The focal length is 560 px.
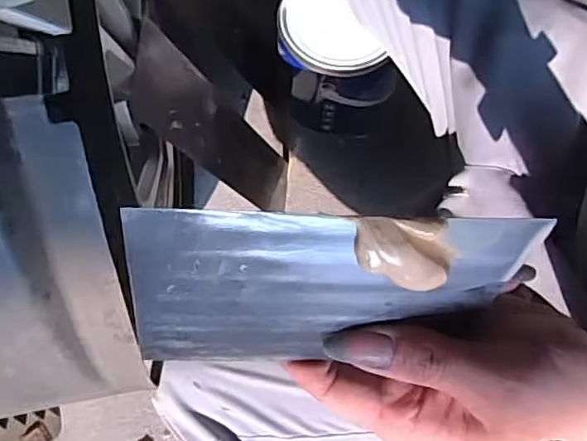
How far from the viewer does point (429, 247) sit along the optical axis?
19.3cm

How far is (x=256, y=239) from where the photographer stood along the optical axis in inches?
7.60

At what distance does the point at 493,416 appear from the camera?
0.207 metres

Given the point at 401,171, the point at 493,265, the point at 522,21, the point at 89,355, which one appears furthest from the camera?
the point at 401,171

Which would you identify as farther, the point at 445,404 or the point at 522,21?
the point at 522,21

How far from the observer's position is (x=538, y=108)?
0.446 m

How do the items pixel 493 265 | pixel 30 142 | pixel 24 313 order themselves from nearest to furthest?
pixel 493 265
pixel 30 142
pixel 24 313

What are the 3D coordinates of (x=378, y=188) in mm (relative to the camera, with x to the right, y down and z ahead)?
(115, -43, 756)

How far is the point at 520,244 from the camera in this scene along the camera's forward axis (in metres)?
0.199

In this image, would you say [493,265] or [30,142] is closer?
[493,265]

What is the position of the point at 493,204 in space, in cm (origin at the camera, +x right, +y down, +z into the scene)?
(15.4, -1.2, 43.0)

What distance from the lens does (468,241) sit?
19.6cm

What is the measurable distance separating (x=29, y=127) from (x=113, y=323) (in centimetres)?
12.6

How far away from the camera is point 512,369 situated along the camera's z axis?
0.200 m

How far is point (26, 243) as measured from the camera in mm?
265

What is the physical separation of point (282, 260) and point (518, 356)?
0.092 meters

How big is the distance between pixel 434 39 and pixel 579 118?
138 millimetres

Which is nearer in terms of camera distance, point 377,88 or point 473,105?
point 473,105

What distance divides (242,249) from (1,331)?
174mm

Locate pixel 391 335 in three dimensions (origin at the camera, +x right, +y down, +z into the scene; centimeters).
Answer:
(3.8, 4.4, 21.7)

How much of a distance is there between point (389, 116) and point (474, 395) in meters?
0.608

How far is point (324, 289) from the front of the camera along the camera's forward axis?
0.209 metres

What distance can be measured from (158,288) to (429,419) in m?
0.115
